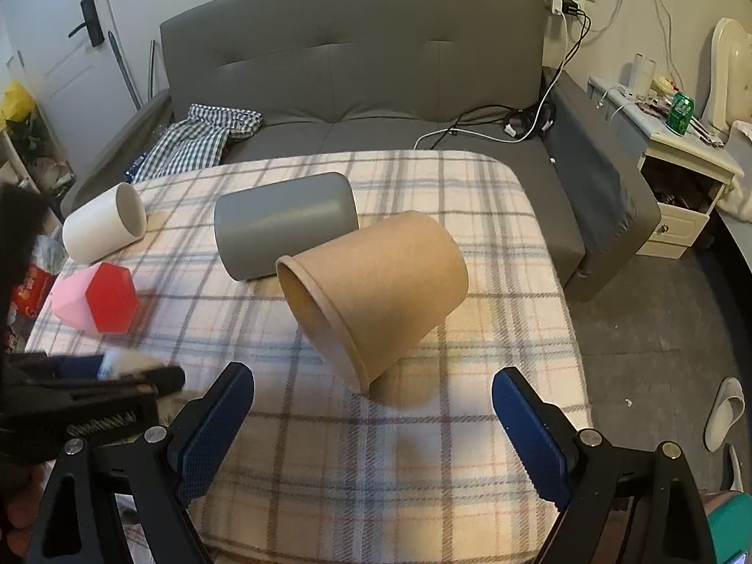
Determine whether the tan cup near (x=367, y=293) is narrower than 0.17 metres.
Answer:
yes
